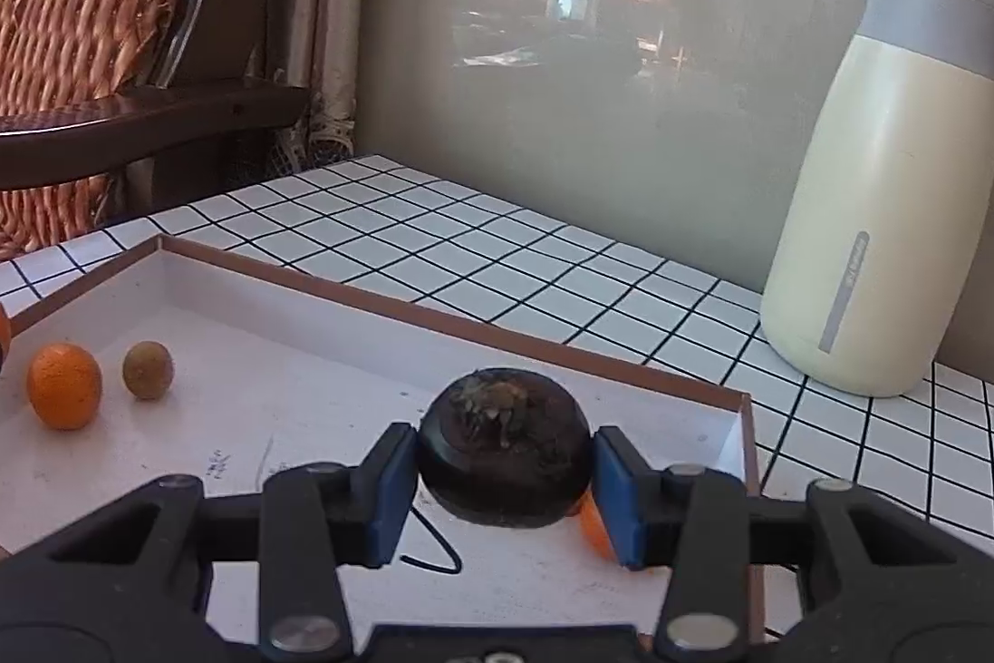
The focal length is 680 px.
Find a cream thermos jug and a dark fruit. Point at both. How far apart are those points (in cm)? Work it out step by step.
Cream thermos jug: at (892, 194), depth ≈ 34.8 cm
Dark fruit: at (504, 452), depth ≈ 13.4 cm
Gap in the image plane ≈ 24.3 cm
Depth gap = 34.8 - 13.4 = 21.4 cm
Total distance = sqrt(gap in the image plane^2 + depth gap^2) = sqrt(24.3^2 + 21.4^2) = 32.4 cm
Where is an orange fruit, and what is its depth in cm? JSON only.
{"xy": [66, 383], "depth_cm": 25.7}
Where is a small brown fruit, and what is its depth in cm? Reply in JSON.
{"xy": [147, 362], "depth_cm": 28.9}
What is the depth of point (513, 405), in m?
0.140
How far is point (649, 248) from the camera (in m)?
0.605
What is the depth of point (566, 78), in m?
0.605
